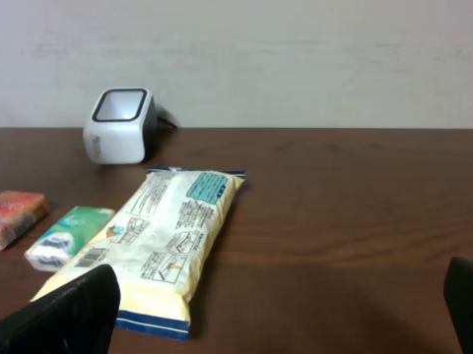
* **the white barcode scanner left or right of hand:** left
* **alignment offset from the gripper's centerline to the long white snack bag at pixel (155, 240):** 11 centimeters left, 11 centimeters down
